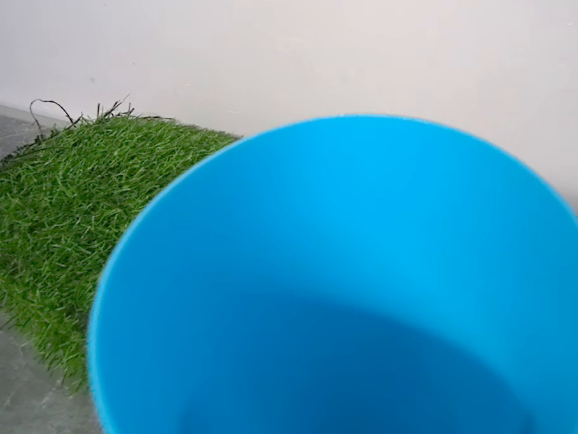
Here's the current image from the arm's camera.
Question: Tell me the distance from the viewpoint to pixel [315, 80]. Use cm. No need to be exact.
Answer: about 31 cm

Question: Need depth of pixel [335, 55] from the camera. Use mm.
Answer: about 286 mm

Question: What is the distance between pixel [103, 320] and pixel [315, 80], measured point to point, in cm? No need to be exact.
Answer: about 27 cm

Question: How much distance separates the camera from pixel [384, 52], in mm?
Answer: about 267 mm

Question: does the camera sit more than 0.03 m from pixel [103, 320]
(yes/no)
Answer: yes

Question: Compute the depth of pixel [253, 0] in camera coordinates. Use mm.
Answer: about 297 mm

